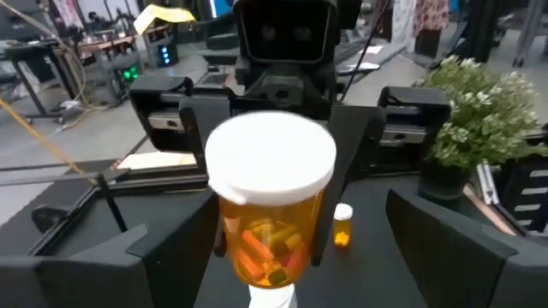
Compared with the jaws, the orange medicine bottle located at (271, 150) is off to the left.
